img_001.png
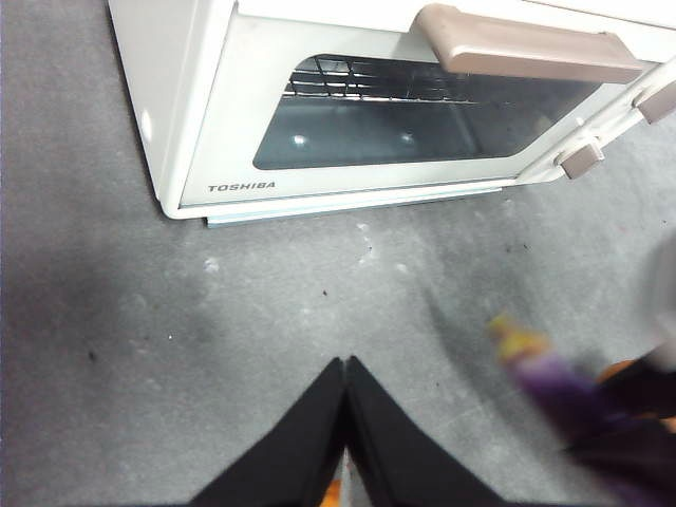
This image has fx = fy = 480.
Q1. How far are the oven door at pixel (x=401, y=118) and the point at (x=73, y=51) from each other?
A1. 26 centimetres.

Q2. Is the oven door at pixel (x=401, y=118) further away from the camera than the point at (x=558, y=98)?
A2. Yes.

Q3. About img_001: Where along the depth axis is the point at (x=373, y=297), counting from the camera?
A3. 36 centimetres.

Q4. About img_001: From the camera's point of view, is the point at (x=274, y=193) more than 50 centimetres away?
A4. No.

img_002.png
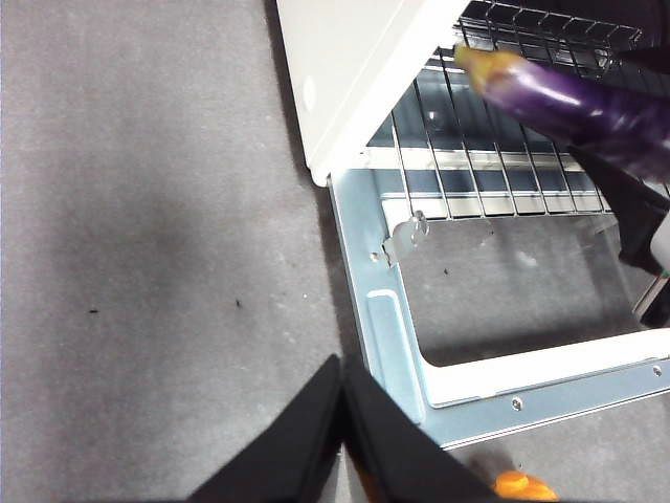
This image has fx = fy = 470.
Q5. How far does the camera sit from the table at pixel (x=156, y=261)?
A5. 27 centimetres.

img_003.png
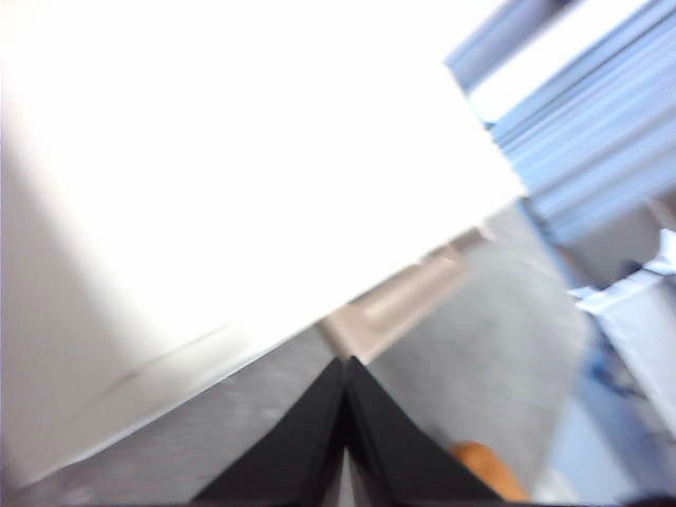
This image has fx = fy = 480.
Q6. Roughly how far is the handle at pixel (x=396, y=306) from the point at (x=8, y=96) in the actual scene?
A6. 17 centimetres.

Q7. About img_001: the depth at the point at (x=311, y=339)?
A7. 32 centimetres.

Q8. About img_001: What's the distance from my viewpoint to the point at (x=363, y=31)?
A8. 20 centimetres.

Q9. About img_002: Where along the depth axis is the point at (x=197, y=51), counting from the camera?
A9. 34 centimetres.

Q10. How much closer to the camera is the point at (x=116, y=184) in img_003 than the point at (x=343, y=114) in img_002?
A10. 8 centimetres.

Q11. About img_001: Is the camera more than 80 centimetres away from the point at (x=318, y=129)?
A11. No.

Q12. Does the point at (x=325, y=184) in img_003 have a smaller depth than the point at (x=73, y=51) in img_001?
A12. Yes.

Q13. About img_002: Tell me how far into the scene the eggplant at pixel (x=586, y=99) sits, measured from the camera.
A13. 26 centimetres.

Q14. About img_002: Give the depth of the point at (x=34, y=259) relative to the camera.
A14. 25 centimetres.

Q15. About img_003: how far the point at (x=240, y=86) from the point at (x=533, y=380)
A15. 63 centimetres.

